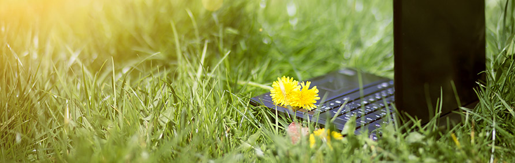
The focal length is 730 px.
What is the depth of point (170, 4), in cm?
142.9
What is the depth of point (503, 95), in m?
1.046
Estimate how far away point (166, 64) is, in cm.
135.5
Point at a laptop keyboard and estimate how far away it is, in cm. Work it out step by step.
Position in the image: (357, 107)
Edges: (261, 99), (392, 105)
Size in pixels = √((392 − 261)² + (105 − 99)²) = 131 px
Actual size ≈ 19.5 cm
Depth = focal length × actual size ÷ size in pixels = 730 × 19.5 ÷ 131 = 108.7 cm
